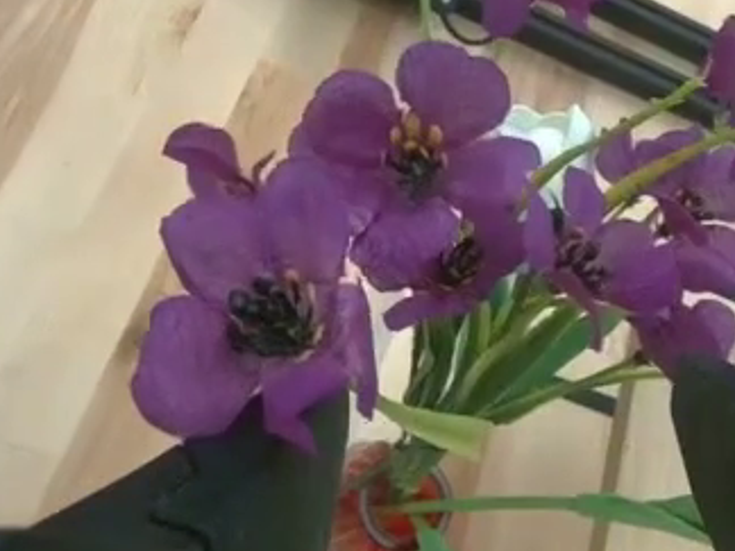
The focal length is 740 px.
Input: is the small red vase left of the jaws
Return a boolean.
Output: true
Input: Distance the end effector must still advance to draw level with the small red vase?
Output: 6 inches
Input: Up or down relative to the camera picture to get the arm pointing at the small red vase?
Output: down
